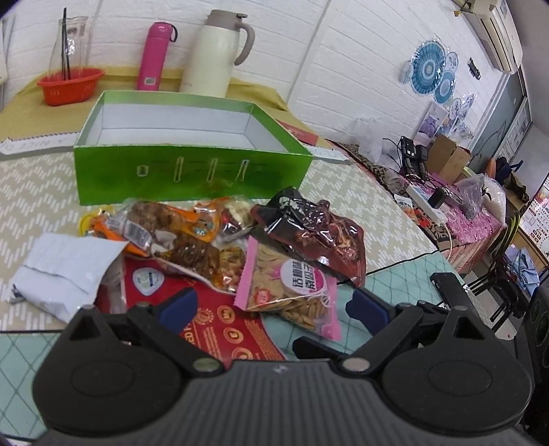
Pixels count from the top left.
The range from the camera to the glossy green cardboard box seen at [191, 174] is 25.2 centimetres.
Along the camera's viewing axis, the spot at pixel [461, 362] is 5.0 centimetres out.
Measured in 3D, the distance from the glossy green cardboard box seen at [191, 174] to the spot at pixel [324, 176] is 26.3 centimetres.
Straight-line distance, the spot at pixel [465, 130] to the spot at pixel [201, 65]: 185.8 centimetres.
The nearer to the camera, of the spot at pixel [394, 53] and the spot at pixel [201, 65], is the spot at pixel [201, 65].
As for the spot at pixel [324, 176] and the spot at pixel [465, 130], the farther away is the spot at pixel [465, 130].
